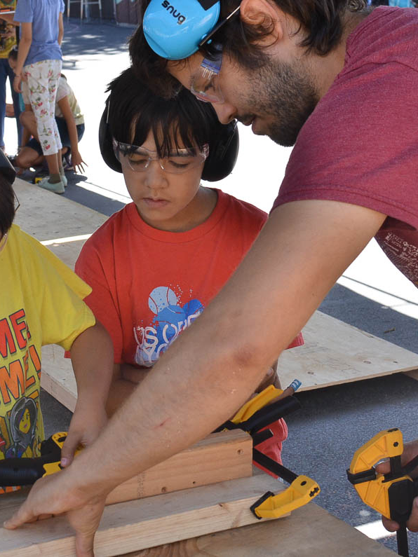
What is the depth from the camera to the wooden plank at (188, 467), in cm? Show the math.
Edge pixels: (108, 494), (253, 465)
Actual span parallel to the image plane ≈ 28.6 cm
Span in the image = √((253 - 108)² + (494 - 465)²) = 148 px
Focal length ≈ 830 px
Depth = focal length · actual span / span in the image = 830 · 28.6 / 148 = 160.4 cm
